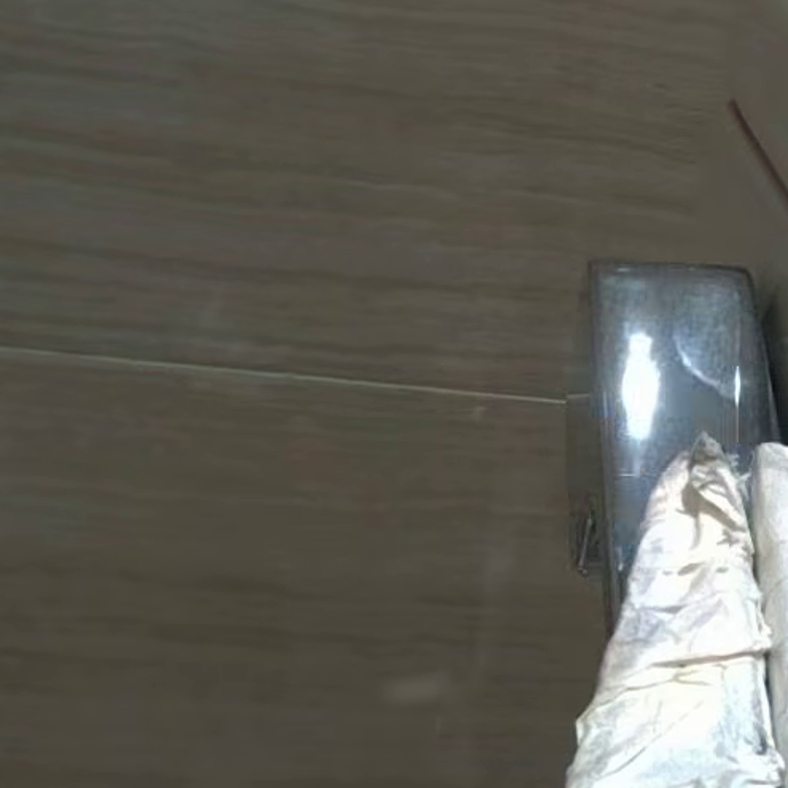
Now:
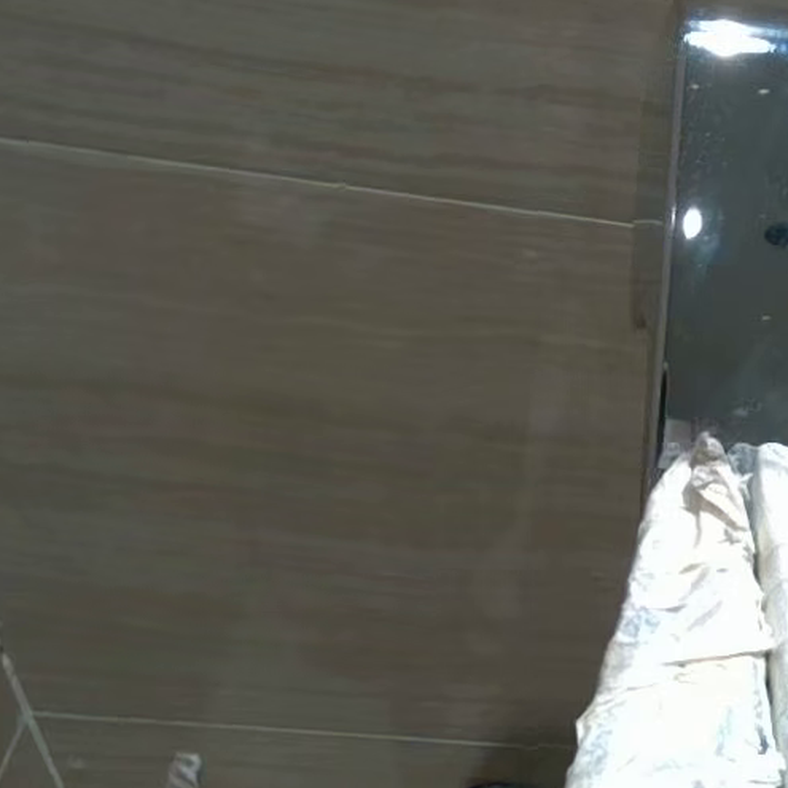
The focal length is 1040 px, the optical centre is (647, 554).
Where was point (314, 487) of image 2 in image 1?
[267, 657]
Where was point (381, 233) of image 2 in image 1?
[332, 417]
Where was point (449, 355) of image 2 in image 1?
[400, 526]
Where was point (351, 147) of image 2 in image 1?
[302, 341]
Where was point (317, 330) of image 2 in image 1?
[270, 508]
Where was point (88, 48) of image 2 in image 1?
[52, 263]
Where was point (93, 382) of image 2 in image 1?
[47, 566]
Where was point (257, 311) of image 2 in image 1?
[211, 492]
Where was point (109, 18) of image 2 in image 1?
[72, 237]
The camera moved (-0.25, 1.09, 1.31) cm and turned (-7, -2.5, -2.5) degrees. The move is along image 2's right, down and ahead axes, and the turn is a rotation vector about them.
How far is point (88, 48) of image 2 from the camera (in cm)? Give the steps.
Same point in image 1: (52, 263)
Lens distortion: too large to triangulate
Depth ≈ 28.5 cm
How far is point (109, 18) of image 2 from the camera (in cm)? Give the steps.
Same point in image 1: (72, 237)
Lens distortion: too large to triangulate
Depth ≈ 27.9 cm
